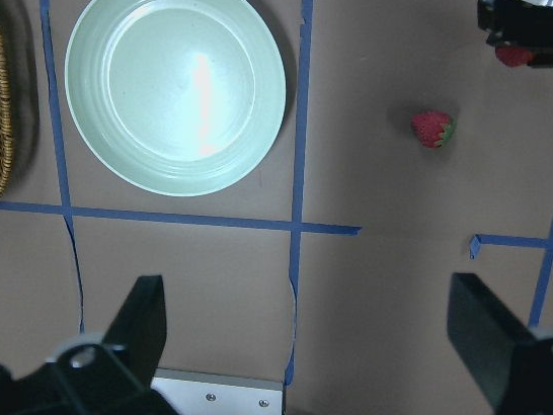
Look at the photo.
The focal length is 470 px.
<question>How much jaw opening does the strawberry at <432, 127> require? Report lengths in centimetres.</question>
<answer>3.4 centimeters</answer>
<question>how far away is the strawberry at <432, 127> from the camera in this shot
Report lengths in centimetres.</question>
<answer>39.1 centimeters</answer>
